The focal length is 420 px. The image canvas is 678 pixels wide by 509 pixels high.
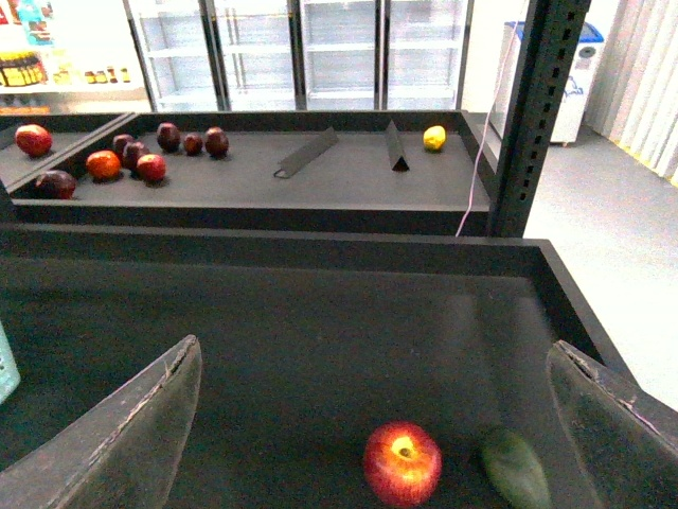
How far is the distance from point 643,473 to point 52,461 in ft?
0.320

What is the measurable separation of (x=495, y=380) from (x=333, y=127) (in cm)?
110.9

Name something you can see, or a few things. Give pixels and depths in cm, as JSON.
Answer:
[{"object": "dark green oblong fruit", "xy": [513, 467], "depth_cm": 43.2}, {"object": "worktop", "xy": [318, 351], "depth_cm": 63.7}, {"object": "apple", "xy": [402, 464], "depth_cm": 41.8}]

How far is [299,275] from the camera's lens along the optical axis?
0.801 metres

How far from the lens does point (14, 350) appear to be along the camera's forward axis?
0.641 metres

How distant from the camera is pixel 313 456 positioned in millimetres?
493

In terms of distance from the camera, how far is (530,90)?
0.643 m

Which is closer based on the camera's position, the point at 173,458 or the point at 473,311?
the point at 173,458

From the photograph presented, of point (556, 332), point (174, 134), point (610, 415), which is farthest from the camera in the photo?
point (174, 134)

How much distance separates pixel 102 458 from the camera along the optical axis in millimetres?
65

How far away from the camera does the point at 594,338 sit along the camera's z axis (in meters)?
0.562

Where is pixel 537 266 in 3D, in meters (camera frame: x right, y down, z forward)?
(0.354, 0.012, 0.749)

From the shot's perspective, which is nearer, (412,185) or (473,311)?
(473,311)

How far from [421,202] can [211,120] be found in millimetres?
915

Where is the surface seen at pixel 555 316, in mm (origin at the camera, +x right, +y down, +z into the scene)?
(344, 90, 666)

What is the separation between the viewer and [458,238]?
2.545 feet

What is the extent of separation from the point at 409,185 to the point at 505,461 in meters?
0.792

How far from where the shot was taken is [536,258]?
0.751 meters
